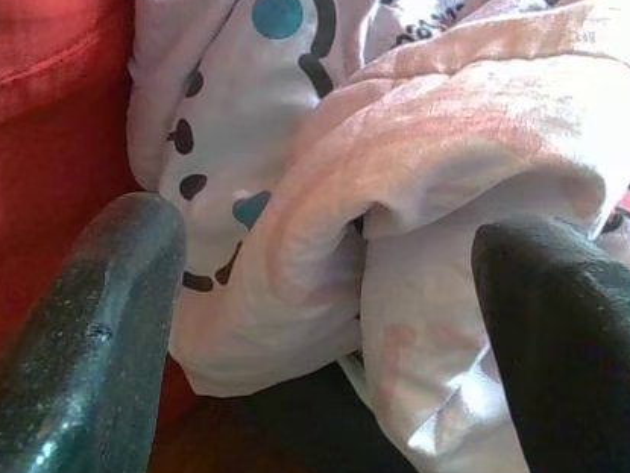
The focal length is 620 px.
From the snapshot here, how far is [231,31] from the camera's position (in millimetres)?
322

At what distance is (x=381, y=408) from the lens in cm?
28.2

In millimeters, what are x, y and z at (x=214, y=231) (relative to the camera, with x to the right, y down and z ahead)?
(-57, -3, 346)

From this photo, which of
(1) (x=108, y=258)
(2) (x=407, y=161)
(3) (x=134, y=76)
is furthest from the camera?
(3) (x=134, y=76)

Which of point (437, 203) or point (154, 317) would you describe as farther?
point (437, 203)

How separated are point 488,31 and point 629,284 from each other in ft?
0.615

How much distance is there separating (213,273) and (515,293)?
286 millimetres

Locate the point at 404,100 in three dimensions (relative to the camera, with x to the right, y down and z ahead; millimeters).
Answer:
(33, -51, 228)

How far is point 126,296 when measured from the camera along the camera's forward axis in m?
0.070

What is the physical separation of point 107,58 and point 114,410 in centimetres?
32.2

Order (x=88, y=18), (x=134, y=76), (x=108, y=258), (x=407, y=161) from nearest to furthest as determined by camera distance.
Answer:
1. (x=108, y=258)
2. (x=407, y=161)
3. (x=88, y=18)
4. (x=134, y=76)

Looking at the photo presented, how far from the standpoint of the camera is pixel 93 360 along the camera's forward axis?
6.1 centimetres

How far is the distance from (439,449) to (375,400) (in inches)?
1.35

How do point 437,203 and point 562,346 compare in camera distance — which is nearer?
point 562,346

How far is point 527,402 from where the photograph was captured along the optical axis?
88 mm

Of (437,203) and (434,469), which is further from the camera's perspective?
(434,469)

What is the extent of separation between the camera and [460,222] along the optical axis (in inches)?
8.85

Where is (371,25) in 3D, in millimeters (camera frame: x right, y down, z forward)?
(29, -110, 317)

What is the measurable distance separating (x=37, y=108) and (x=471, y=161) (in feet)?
0.773

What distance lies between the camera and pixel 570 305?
7.6 centimetres

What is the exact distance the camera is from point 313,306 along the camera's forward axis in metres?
0.269

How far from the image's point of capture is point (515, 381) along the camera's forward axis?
0.092 metres

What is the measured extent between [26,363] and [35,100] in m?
0.293
